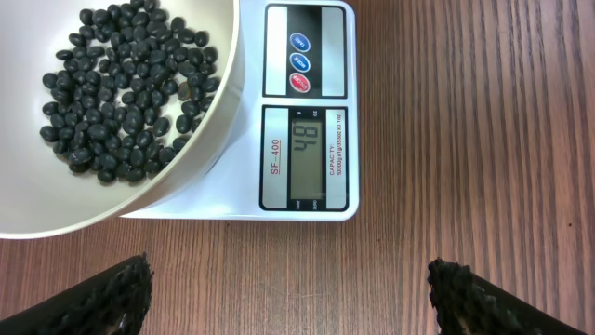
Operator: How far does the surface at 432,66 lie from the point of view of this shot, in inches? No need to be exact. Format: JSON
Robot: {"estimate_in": 8}
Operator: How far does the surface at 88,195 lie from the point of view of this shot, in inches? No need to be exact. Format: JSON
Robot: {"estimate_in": 7}
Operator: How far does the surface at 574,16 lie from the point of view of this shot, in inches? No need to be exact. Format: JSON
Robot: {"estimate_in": 8}
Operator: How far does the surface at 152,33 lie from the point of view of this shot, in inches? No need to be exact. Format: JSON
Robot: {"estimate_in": 7}
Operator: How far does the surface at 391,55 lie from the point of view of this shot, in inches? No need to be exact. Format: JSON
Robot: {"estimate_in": 9}
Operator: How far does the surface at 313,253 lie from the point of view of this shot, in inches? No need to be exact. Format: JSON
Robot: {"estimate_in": 8}
